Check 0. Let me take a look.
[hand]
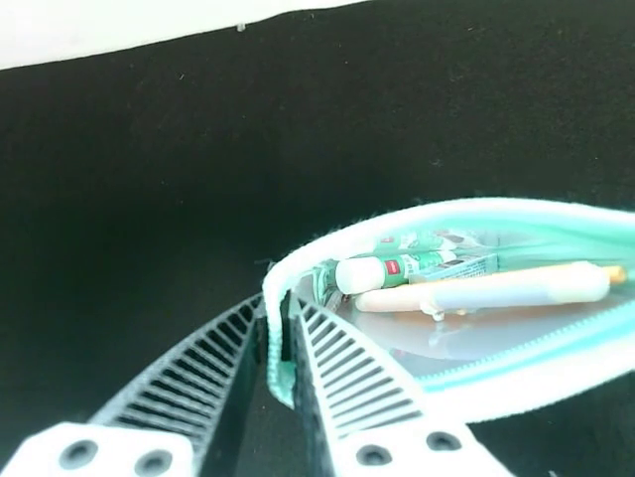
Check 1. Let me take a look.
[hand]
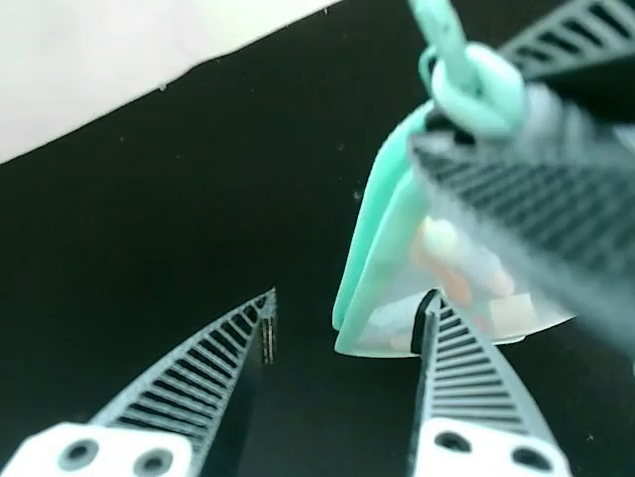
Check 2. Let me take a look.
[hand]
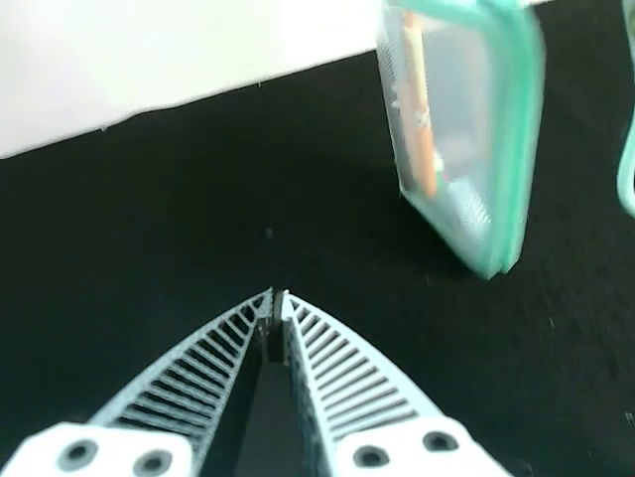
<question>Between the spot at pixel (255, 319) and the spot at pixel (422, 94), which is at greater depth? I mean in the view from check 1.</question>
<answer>The spot at pixel (422, 94) lies farther out.</answer>
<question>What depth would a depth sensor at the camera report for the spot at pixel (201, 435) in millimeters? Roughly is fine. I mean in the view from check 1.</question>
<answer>86 mm or so.</answer>
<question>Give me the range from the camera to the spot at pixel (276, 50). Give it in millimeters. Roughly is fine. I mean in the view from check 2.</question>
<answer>521 mm or so.</answer>
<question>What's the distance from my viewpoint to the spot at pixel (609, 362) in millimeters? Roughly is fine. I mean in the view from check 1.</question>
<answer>261 mm.</answer>
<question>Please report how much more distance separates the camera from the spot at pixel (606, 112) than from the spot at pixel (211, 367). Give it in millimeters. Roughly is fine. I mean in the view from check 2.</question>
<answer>Roughly 299 mm farther from the camera.</answer>
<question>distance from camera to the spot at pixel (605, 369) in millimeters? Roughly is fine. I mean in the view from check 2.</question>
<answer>The depth is 300 mm.</answer>
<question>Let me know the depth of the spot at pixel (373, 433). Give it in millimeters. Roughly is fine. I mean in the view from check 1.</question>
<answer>The depth is 299 mm.</answer>
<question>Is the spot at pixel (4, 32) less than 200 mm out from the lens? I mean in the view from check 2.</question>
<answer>No.</answer>
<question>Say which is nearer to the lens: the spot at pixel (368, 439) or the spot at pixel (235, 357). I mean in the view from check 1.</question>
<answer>The spot at pixel (235, 357) is closest.</answer>
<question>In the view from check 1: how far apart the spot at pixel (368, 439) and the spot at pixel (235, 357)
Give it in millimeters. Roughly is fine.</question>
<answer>224 mm or so.</answer>
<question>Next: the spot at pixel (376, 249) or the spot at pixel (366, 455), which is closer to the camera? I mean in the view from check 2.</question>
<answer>The spot at pixel (366, 455) is the nearer one.</answer>
